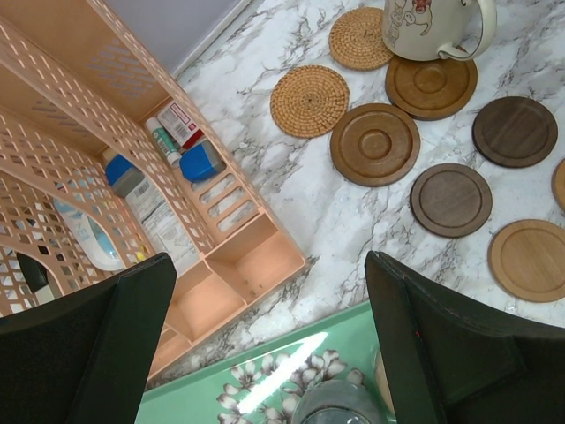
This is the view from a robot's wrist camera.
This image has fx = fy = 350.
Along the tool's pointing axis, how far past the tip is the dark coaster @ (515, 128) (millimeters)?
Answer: Estimated 254 mm.
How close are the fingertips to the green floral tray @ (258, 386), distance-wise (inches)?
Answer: Approximately 12.4 in.
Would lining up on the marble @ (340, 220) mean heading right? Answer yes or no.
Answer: Yes.
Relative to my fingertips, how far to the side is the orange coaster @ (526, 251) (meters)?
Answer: Estimate: 0.272 m right.
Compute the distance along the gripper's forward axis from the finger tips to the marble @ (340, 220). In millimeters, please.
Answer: It's 190 mm.
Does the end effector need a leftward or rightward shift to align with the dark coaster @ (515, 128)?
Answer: The answer is right.
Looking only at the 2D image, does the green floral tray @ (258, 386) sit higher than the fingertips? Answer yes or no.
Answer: No.
